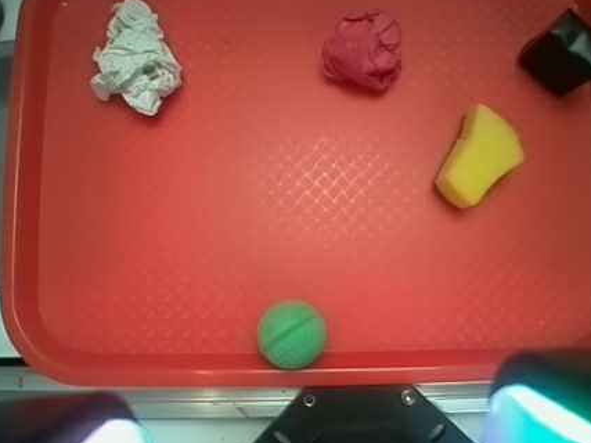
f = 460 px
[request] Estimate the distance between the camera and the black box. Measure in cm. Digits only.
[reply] 26.4
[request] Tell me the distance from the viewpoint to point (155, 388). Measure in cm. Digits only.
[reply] 28.1
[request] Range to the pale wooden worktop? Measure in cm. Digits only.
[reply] pale wooden worktop not visible
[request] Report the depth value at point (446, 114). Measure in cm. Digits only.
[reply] 30.3
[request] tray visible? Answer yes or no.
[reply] yes
